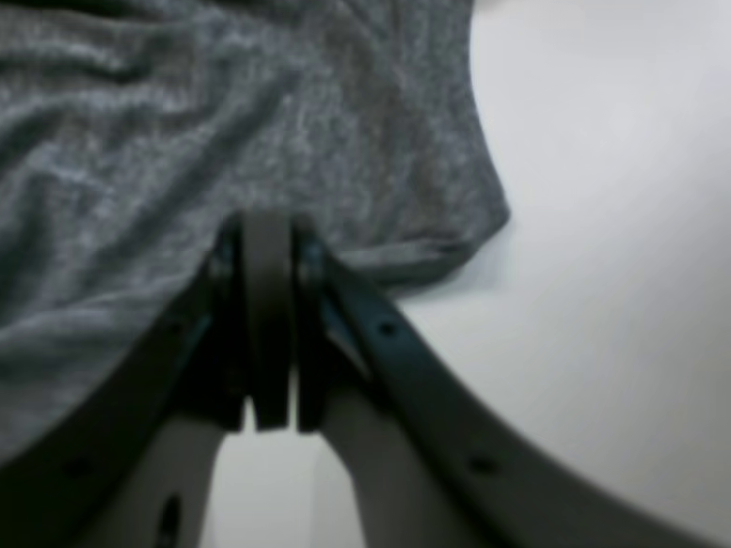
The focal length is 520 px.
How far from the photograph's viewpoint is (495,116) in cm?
21.5

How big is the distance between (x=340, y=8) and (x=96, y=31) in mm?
96

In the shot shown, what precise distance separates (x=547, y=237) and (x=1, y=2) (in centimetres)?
23.0

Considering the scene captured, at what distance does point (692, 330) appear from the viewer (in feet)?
0.698

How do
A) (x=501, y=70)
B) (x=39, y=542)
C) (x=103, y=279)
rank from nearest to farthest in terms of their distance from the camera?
(x=39, y=542) < (x=103, y=279) < (x=501, y=70)

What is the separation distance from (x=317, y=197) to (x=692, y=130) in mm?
161

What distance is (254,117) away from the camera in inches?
7.67

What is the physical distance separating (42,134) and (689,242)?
0.252 meters

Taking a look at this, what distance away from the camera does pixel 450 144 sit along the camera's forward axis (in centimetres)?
20.4

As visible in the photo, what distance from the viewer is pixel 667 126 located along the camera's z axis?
235mm

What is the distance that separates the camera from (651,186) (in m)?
0.225

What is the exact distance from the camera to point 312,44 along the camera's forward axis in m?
0.206

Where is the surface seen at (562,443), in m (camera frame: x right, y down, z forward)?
(0.066, 0.058, 0.187)

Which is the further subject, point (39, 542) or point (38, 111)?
point (38, 111)

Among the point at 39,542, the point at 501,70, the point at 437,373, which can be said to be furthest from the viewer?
the point at 501,70

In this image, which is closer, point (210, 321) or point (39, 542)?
point (39, 542)

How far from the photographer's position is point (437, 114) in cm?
20.7

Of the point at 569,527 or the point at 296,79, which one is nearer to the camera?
the point at 569,527

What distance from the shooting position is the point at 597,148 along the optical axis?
0.223 m

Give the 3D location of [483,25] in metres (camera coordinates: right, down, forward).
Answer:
(0.047, -0.102, 0.225)

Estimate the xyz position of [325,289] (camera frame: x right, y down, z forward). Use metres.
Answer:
(-0.008, 0.003, 0.093)

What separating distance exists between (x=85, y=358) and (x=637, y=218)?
0.687ft

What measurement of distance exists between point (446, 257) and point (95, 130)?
13.9cm
